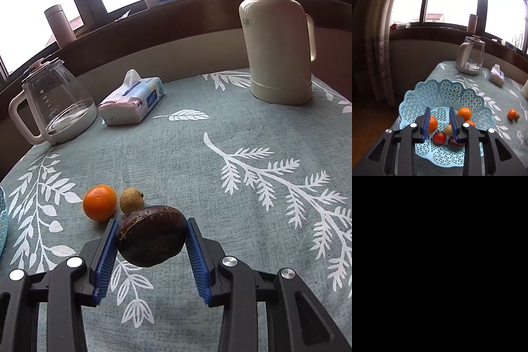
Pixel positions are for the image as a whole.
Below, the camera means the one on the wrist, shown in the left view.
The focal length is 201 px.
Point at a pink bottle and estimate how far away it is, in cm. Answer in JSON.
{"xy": [60, 26], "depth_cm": 46.7}
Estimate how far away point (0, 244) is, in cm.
20.7
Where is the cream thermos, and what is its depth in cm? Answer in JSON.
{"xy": [277, 39], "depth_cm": 20.8}
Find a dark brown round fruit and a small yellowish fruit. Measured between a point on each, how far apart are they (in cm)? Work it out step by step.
Dark brown round fruit: at (152, 240), depth: about 9.9 cm
Small yellowish fruit: at (132, 200), depth: about 20.0 cm
Difference across the image: about 2.1 cm
Depth difference = 20.0 - 9.9 = 10.1 cm
Straight-line distance = sqrt(difference across the image^2 + depth difference^2) = sqrt(2.1^2 + 10.1^2) = 10.3 cm
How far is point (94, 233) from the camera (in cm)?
21.0
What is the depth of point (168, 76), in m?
0.540
